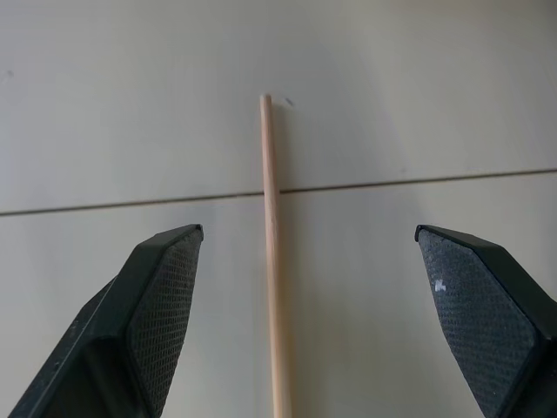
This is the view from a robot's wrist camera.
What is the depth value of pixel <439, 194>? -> about 14.7 cm
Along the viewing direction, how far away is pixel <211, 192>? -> about 13.0 cm
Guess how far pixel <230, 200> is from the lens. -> about 13.0 cm
